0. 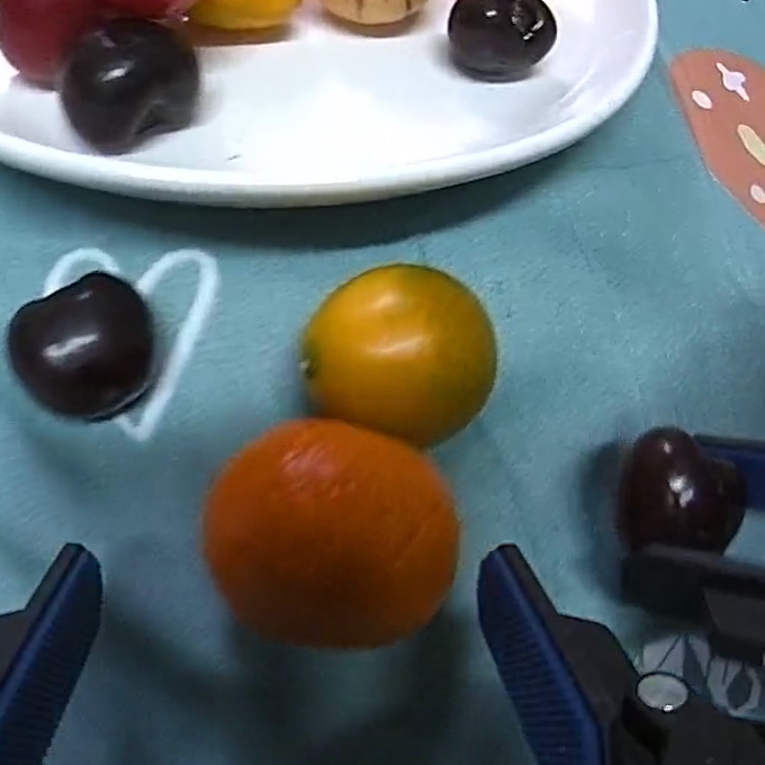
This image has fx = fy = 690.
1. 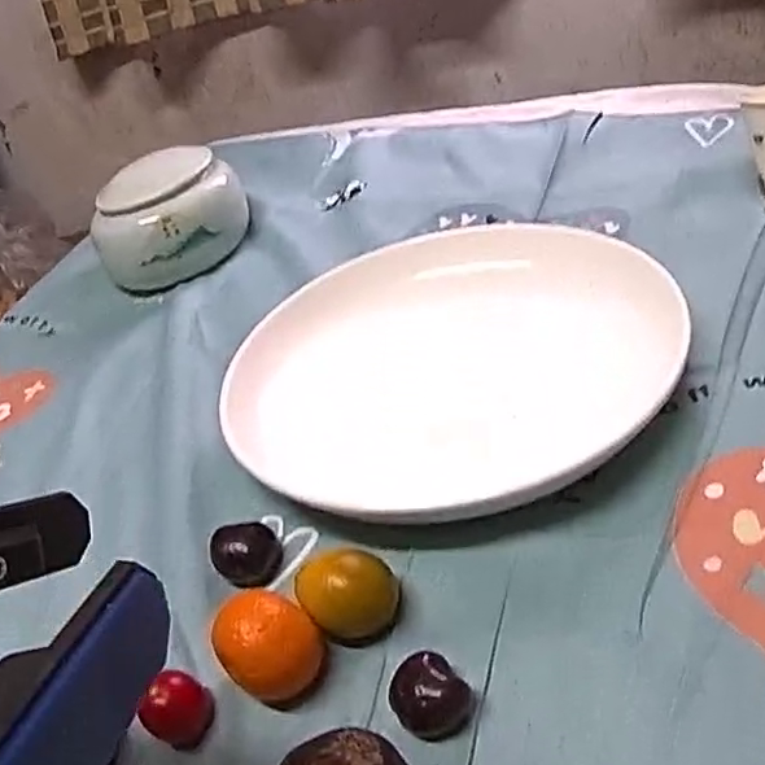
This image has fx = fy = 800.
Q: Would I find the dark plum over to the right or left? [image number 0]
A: Left.
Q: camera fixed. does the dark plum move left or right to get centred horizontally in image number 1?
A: Right.
